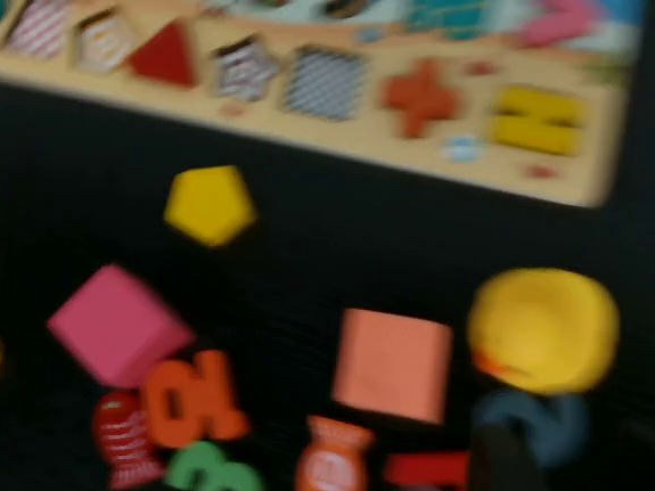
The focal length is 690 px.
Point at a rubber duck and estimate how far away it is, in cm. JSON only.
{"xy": [542, 324], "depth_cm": 26.4}
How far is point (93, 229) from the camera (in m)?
0.336
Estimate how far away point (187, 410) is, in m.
0.295
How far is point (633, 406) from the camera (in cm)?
28.6
